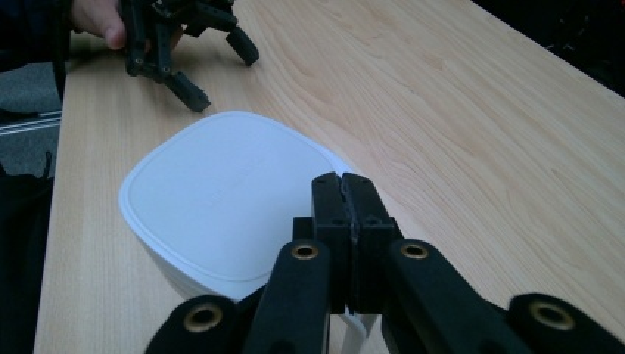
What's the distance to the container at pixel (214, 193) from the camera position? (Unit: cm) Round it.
I'd estimate 12cm.
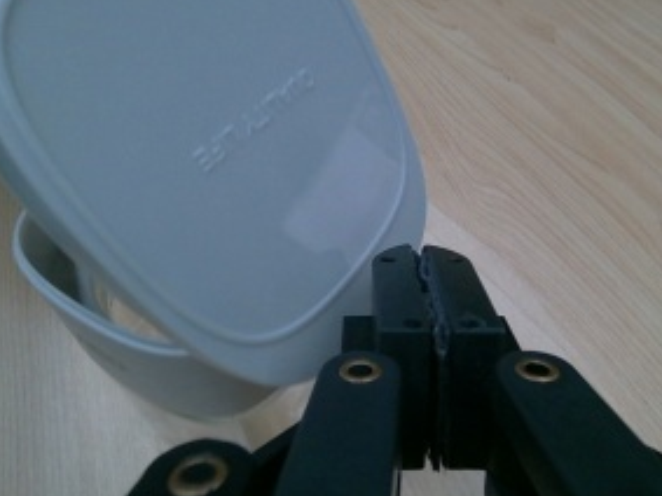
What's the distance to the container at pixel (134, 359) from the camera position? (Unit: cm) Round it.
I'd estimate 12cm.
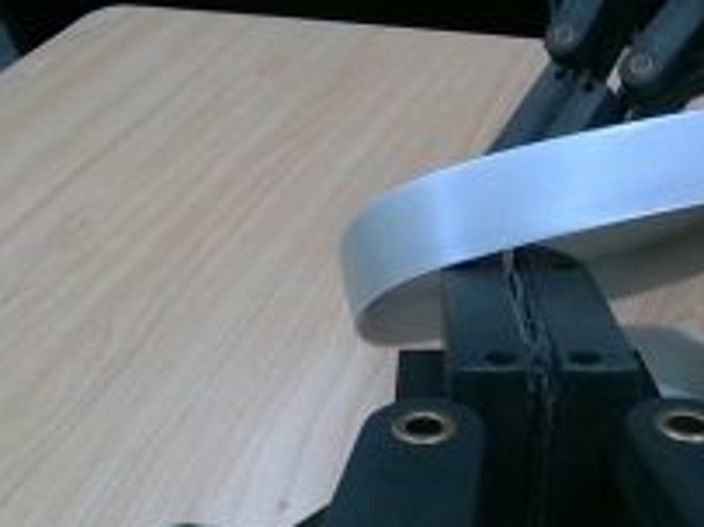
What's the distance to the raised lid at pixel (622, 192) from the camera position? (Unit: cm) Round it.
I'd estimate 10cm.
